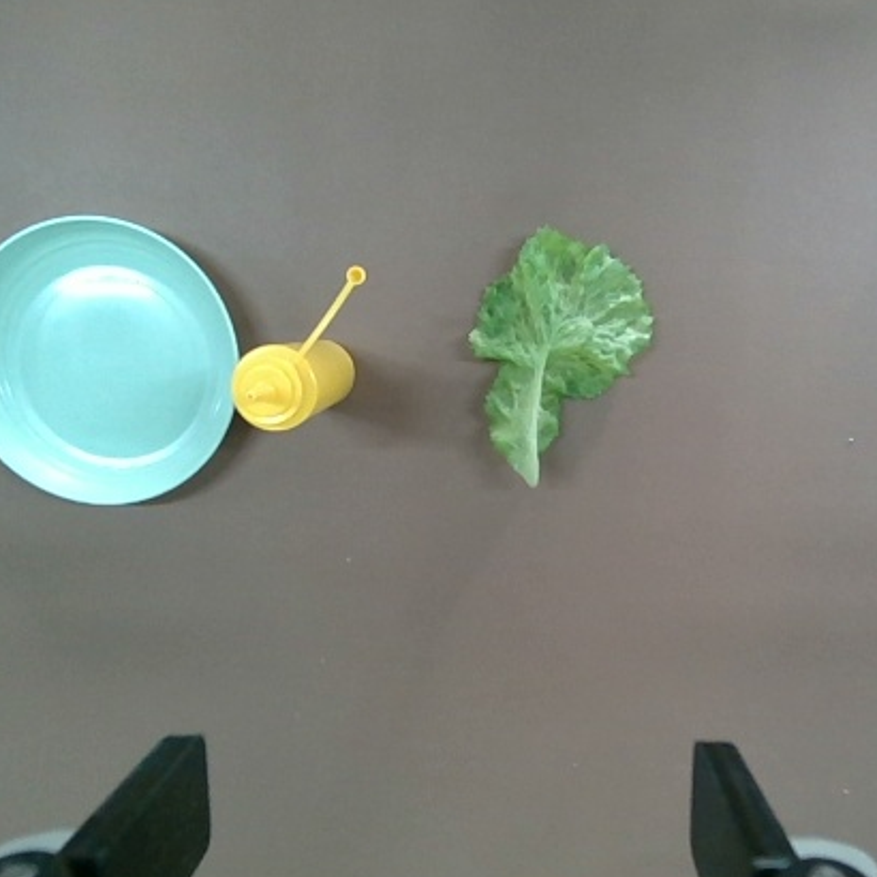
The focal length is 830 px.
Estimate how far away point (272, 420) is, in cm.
45.4
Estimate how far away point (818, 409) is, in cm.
60.2
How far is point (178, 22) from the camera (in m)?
0.557
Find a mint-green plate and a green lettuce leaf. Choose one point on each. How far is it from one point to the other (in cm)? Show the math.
Mint-green plate: at (90, 339), depth: about 58.6 cm
Green lettuce leaf: at (565, 321), depth: about 57.4 cm
Gap across the image: about 33.7 cm
Depth gap = 58.6 - 57.4 = 1.2 cm
Straight-line distance = sqrt(gap across the image^2 + depth gap^2) = sqrt(33.7^2 + 1.2^2) = 33.7 cm
